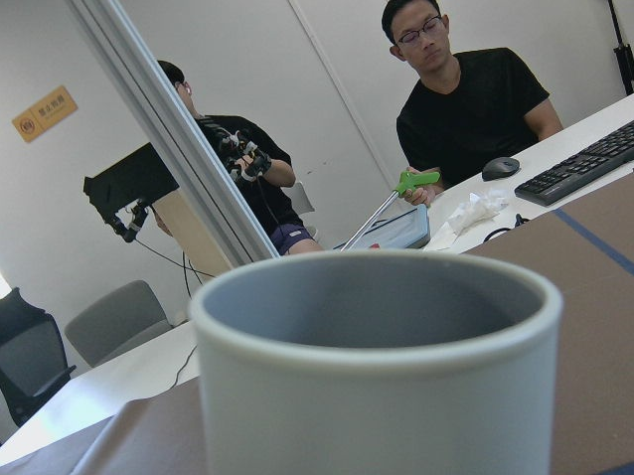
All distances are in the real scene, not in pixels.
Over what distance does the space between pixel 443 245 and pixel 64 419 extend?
1164 millimetres

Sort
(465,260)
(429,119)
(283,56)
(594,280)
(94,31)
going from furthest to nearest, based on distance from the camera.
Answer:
1. (283,56)
2. (429,119)
3. (94,31)
4. (594,280)
5. (465,260)

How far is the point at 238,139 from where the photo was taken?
54.29 inches

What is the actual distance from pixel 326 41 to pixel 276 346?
248.6 cm

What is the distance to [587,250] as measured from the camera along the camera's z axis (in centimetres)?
50.0

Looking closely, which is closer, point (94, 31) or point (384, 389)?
point (384, 389)

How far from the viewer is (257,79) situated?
2.431 meters

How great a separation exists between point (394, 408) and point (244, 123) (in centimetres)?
169.7

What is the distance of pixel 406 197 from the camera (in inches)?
48.88

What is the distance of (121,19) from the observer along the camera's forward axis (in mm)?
579

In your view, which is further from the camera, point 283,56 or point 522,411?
point 283,56

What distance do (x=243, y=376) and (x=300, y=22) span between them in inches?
98.78

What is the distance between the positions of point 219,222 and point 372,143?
6.387ft

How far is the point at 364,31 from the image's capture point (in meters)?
2.320

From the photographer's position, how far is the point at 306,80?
2416 mm

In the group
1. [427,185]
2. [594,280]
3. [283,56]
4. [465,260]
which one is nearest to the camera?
[465,260]

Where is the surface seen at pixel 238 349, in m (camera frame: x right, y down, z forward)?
(-0.015, 0.021, 0.086)

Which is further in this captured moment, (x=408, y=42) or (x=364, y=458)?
(x=408, y=42)

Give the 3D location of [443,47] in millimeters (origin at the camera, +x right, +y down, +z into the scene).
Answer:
(390, -586, 1411)

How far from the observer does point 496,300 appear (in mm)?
137

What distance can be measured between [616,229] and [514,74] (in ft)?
3.516

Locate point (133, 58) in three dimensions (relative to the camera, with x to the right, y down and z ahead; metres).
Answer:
(-0.234, -0.229, 0.586)

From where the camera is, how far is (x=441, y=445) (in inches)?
3.16
